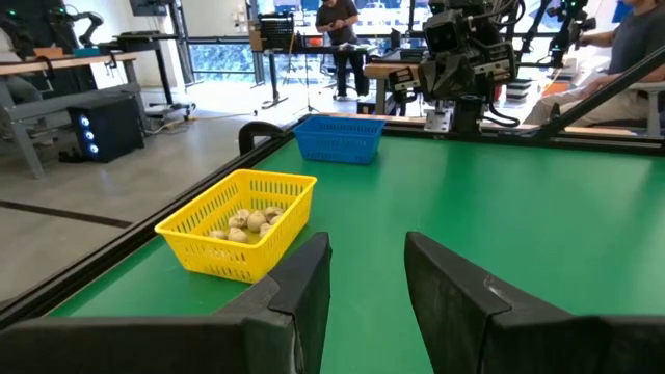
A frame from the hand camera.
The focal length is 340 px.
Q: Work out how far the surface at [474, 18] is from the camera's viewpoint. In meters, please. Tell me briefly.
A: The estimated depth of the surface at [474, 18] from the camera is 0.48 m.
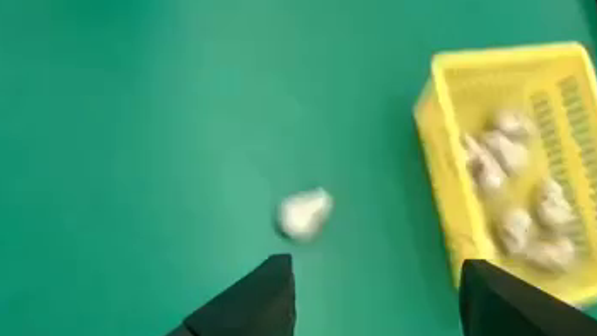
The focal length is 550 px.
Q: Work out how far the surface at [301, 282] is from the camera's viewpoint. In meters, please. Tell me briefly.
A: The estimated depth of the surface at [301, 282] from the camera is 0.32 m.
